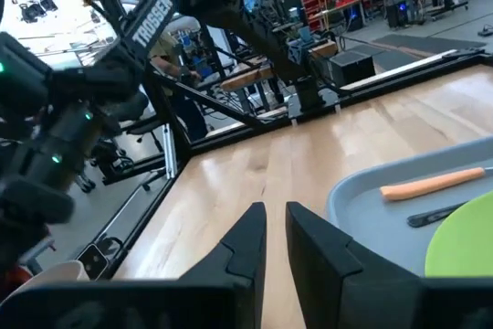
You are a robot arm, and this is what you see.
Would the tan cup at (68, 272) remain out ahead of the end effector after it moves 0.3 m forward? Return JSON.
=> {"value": false}
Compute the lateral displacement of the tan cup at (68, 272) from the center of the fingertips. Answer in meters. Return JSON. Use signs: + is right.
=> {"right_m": -0.180}
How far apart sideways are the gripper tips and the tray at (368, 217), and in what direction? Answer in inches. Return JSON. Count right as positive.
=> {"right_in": 4.9}
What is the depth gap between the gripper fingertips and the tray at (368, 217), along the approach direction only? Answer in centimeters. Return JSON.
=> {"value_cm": 20.2}
